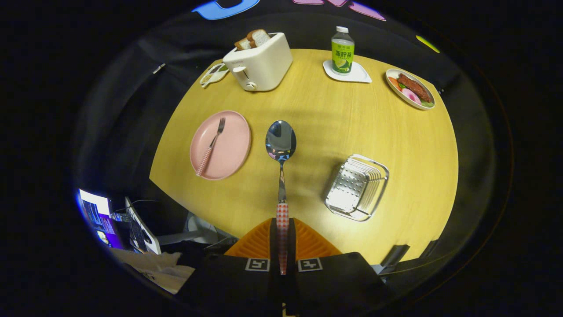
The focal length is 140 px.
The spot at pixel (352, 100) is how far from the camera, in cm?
31.7cm or so.

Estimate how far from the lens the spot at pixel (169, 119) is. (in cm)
About 76.4cm from the camera.

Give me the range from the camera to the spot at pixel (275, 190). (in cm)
Somewhere near 30.6cm.

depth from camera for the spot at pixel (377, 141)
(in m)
0.281m.

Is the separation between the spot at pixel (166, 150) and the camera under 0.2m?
no

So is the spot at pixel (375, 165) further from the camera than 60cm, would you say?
no

